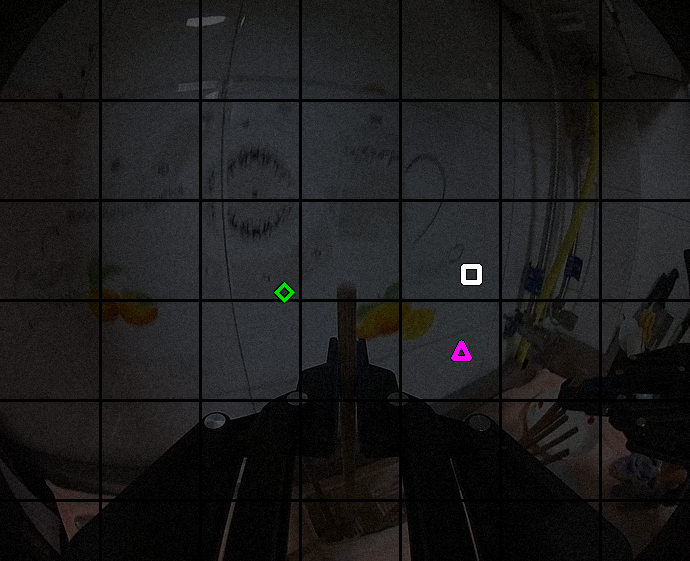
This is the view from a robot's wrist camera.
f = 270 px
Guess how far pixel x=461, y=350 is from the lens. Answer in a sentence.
The camera sees pixel x=461, y=350 at a depth of 12.8 inches.
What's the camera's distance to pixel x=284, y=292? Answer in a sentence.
The range from the camera to pixel x=284, y=292 is 7.9 inches.
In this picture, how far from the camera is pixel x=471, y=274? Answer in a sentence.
The distance between the camera and pixel x=471, y=274 comes out to 11.3 inches.
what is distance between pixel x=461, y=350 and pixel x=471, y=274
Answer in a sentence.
Taking depth into account, pixel x=461, y=350 and pixel x=471, y=274 are 4.3 inches apart.
